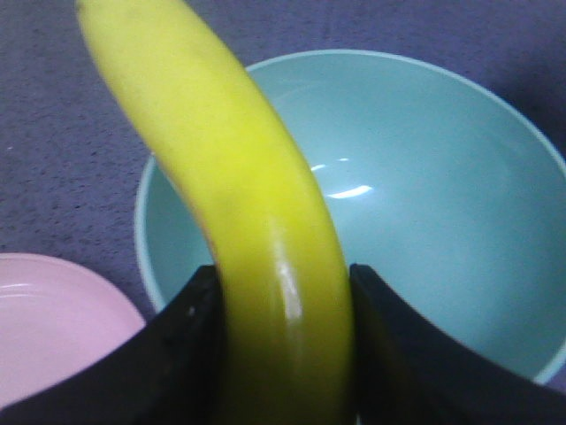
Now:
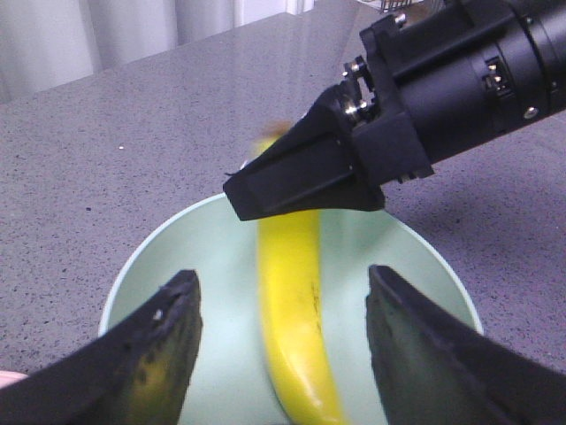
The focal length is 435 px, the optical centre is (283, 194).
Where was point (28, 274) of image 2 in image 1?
[56, 158]
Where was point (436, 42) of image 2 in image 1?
moved
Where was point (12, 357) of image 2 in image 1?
[44, 242]
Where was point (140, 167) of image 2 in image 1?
hidden
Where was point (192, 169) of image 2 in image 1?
hidden
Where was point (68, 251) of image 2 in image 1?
[96, 134]
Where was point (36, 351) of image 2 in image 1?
[69, 236]
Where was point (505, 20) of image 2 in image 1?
moved
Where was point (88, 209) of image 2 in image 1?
hidden
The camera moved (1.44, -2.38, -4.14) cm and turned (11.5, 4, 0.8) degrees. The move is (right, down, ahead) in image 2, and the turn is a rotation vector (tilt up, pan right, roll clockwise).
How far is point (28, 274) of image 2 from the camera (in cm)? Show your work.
Match in image 1: (56, 158)
Lens distortion: small
Corrected for the turn = (56, 158) rotated by (-11.5, -4, -0.8) degrees = (15, 250)
Disparity in y = 250 - 274 = -24 px
Pixels from centre = 250 - 194 = 56 px
Depth = (focal length * move down - pixels from centre * move ahead) / disparity = (435 * (-2.38) - 56 * (-4.14)) / (-24) = (-1035.3 - (-231.84)) / (-24) = -803.46 / (-24) = 33.5 cm
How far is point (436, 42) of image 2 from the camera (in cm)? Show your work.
Match in image 1: it moved, so can't triangulate
Depth by eye ~ 17.6 cm
